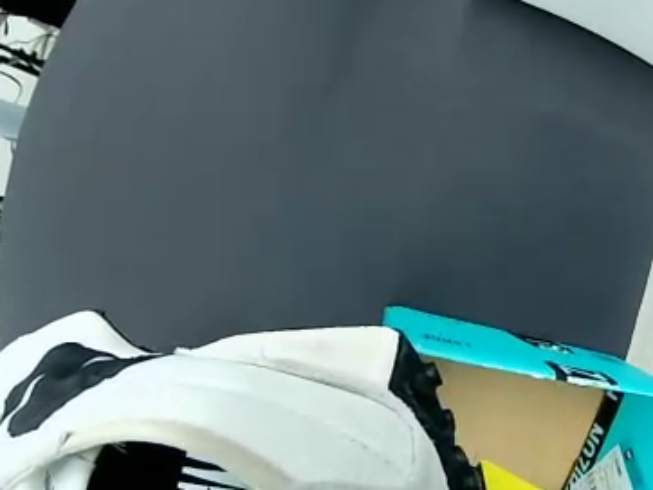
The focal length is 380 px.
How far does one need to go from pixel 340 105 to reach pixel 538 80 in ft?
0.733

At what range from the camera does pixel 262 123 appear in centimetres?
40.5

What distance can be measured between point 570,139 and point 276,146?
0.322 m

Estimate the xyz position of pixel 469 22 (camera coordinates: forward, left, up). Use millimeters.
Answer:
(373, -140, 273)

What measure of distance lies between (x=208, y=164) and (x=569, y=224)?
1.332ft

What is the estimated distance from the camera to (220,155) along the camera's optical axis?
1.353ft

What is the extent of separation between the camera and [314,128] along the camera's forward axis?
0.396m

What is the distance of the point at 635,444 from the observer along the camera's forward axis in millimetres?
244

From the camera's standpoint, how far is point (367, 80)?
15.32 inches

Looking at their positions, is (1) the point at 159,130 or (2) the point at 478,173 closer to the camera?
(2) the point at 478,173

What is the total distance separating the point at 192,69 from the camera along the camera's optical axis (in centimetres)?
42.3

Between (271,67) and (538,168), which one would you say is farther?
(271,67)

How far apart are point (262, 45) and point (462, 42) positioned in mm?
228

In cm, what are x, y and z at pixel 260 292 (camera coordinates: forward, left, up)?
(40.3, 7.2, -4.8)

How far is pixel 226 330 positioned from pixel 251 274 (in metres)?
0.069

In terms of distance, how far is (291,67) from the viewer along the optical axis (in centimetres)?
40.2

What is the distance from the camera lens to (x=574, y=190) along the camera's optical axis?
352 mm

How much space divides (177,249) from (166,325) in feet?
0.289

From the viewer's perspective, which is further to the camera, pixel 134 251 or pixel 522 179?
pixel 134 251

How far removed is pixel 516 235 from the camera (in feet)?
1.187

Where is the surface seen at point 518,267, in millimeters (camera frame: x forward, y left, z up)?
(361, -200, -19)
